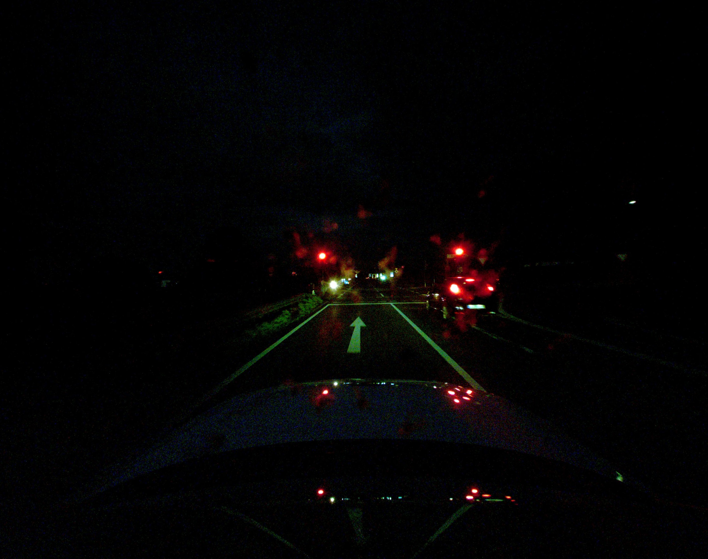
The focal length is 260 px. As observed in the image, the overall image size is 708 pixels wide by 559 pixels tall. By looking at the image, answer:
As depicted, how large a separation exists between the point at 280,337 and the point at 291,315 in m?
2.52

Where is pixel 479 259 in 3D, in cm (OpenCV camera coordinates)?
(941, -144, 2076)

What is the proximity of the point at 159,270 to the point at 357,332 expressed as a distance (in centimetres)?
2222

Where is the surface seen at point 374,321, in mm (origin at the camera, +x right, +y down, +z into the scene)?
(535, 1452, 8861)

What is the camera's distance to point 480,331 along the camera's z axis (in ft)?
23.4

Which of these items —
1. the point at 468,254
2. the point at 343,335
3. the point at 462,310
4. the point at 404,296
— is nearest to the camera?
the point at 343,335

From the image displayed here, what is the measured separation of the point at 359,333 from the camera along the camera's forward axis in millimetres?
7107

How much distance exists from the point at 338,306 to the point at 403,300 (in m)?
4.61

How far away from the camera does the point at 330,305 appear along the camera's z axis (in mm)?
14762

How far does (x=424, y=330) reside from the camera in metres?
7.38

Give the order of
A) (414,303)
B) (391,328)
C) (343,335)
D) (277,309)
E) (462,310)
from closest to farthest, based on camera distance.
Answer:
(343,335)
(391,328)
(462,310)
(277,309)
(414,303)

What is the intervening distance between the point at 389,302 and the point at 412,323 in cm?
701

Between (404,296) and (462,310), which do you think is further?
(404,296)

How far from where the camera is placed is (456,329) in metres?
7.38

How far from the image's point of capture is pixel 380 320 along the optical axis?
9294mm

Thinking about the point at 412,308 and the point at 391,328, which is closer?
the point at 391,328

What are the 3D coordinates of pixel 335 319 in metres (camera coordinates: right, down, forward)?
(-0.85, 1.49, 9.56)

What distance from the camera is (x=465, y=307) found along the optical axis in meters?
8.15

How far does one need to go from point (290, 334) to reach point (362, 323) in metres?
2.47

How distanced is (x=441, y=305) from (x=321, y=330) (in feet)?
14.4

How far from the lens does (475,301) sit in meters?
8.35

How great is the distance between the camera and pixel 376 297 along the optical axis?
1986cm

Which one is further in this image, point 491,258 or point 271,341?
point 491,258
